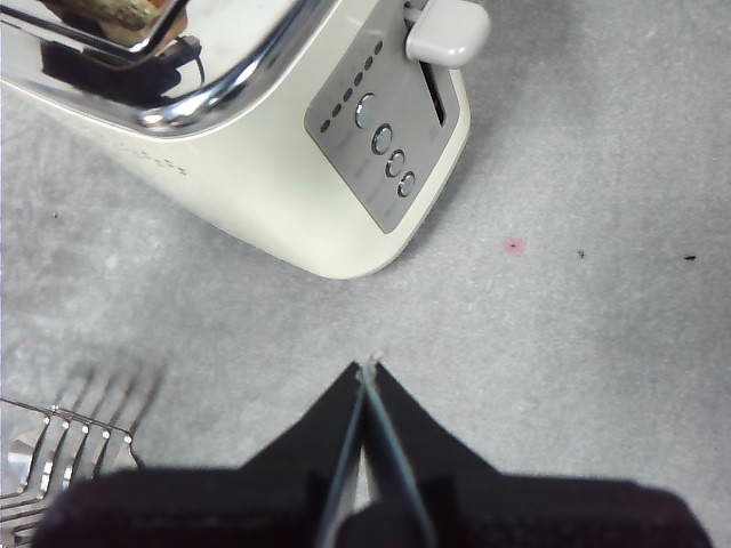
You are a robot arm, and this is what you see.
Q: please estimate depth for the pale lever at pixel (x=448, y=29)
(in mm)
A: Roughly 197 mm from the viewpoint.
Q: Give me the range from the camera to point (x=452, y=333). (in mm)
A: The depth is 300 mm.
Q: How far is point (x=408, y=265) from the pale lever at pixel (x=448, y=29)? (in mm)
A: ~154 mm
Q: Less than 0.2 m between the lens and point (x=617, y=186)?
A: no
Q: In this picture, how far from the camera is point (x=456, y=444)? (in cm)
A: It's roughly 8.9 cm from the lens.
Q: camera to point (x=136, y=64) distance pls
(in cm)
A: Around 17.9 cm.
